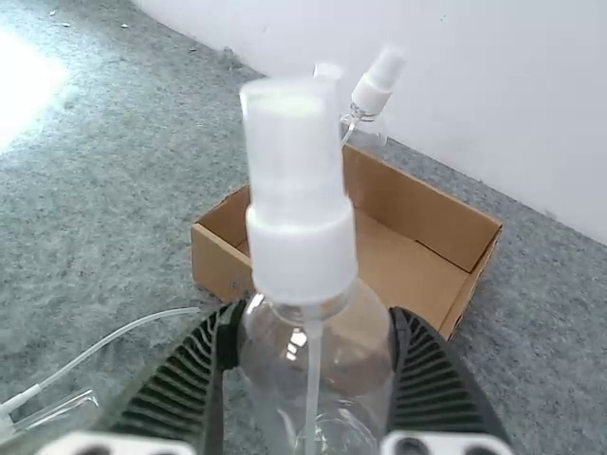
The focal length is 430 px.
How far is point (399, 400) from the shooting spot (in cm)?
9.0

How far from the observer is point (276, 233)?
8.7cm

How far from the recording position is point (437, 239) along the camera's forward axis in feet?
1.155

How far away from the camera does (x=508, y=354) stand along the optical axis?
0.308 meters

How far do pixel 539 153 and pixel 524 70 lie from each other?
8.3 centimetres

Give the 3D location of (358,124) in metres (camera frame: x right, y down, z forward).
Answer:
(0.032, -0.074, 0.304)

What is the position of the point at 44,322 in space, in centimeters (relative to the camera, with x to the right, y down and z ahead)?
(-15.9, 5.6, 25.5)

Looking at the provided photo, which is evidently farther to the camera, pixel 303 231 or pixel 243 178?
pixel 243 178

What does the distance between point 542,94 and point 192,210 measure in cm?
33.3

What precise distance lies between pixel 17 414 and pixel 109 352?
52 millimetres

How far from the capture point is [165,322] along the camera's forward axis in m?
0.269

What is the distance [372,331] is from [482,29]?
38.4 centimetres

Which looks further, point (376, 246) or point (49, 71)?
point (49, 71)

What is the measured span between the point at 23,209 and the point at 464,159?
0.415 meters

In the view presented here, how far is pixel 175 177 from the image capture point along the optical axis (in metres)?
0.373

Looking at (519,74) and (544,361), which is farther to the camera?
(519,74)

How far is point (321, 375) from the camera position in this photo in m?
0.103

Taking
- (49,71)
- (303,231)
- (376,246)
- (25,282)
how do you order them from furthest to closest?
(49,71) → (376,246) → (25,282) → (303,231)

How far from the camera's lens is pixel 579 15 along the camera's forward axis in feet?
1.153

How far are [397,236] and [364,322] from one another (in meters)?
0.270

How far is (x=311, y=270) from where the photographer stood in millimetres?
89

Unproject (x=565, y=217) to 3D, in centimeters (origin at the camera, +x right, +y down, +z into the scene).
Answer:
(26.1, -1.1, 44.2)

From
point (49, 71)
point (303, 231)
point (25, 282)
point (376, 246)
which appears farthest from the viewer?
point (49, 71)
